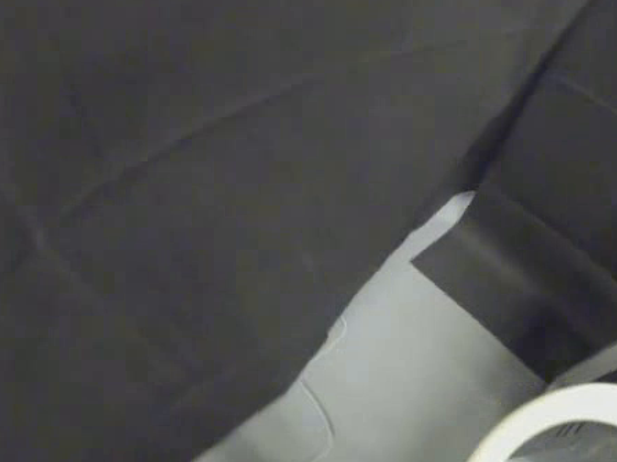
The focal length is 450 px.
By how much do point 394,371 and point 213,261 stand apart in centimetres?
71.6

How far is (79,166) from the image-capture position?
33.6 cm

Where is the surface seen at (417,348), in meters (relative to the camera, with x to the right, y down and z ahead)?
(0.289, 0.354, 1.112)

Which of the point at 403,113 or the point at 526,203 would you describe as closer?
the point at 403,113

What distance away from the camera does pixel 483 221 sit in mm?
1195

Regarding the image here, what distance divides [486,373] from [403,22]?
101.8 centimetres

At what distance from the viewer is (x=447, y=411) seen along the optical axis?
992mm

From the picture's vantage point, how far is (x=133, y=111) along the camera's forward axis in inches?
13.53

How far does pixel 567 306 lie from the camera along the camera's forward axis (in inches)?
41.12

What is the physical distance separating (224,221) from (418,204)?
44.4 cm

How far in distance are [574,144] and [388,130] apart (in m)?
0.535

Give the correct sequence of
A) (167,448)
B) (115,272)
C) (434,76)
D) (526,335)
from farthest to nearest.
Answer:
(526,335)
(167,448)
(434,76)
(115,272)

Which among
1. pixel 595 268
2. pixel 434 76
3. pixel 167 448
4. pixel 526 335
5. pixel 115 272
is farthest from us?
pixel 526 335

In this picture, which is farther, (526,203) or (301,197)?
(526,203)

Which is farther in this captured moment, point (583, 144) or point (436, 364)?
point (436, 364)

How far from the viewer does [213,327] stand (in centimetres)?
63.5

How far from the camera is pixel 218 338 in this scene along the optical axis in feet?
2.175

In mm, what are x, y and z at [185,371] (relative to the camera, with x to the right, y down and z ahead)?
(-203, 237, 651)

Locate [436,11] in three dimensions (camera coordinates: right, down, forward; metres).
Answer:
(0.135, -0.330, 0.487)

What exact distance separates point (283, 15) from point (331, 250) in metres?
0.448

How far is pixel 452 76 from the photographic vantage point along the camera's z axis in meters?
0.615

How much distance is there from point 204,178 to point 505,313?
107.8cm

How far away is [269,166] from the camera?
517 millimetres
